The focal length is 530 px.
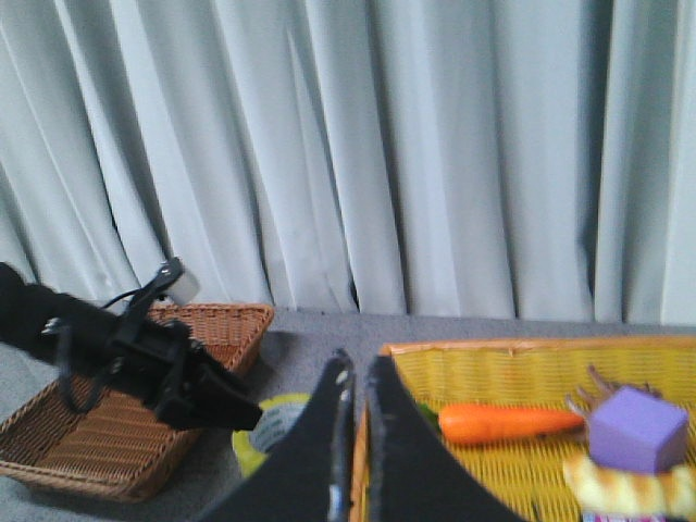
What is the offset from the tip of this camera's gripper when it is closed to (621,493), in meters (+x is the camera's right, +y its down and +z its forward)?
(0.223, 0.170, 0.328)

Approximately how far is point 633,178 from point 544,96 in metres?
0.152

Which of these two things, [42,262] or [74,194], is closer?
[74,194]

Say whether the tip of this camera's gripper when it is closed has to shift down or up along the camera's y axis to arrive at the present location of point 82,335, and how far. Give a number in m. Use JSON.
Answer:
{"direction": "down", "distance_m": 0.032}

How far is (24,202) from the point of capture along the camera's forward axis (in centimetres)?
97.7

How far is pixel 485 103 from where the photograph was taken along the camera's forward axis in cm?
66.5

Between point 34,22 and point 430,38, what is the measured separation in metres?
0.597

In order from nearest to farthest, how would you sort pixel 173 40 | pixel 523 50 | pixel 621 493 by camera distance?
pixel 621 493 → pixel 523 50 → pixel 173 40

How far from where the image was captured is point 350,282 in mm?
846

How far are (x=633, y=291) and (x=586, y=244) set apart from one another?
3.66 inches

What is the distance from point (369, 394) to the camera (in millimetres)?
95

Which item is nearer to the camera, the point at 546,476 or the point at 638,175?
the point at 546,476

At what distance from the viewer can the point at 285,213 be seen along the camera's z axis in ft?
2.624

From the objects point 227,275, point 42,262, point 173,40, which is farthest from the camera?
point 42,262

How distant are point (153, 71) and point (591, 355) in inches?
26.86

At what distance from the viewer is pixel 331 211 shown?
0.794 m

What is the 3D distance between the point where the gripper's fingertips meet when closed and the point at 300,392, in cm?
60.8

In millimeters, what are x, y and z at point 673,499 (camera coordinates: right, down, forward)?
(261, 203, 435)

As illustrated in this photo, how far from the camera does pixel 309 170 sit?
768mm

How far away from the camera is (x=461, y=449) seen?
56.2 centimetres

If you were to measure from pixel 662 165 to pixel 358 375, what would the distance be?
18.10 inches

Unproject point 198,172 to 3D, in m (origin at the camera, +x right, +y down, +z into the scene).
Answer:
(-0.240, -0.120, 0.831)

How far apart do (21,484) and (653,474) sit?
2.194 feet

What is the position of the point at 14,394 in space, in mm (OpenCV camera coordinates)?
(-501, 215, 797)

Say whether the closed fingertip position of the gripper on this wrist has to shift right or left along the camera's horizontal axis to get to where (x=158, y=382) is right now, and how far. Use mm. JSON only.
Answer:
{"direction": "left", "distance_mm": 152}

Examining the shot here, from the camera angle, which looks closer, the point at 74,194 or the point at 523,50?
the point at 523,50

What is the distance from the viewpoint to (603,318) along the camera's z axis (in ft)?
2.433
